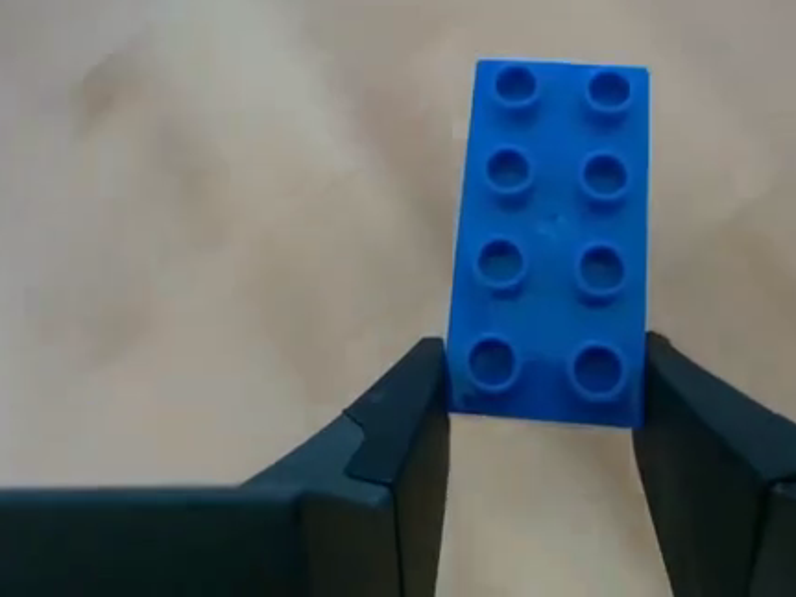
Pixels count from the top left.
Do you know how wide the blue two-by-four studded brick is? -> 3.1 cm.
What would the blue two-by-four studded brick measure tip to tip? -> 6.1 cm.
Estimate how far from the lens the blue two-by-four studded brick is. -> 9.4 cm.
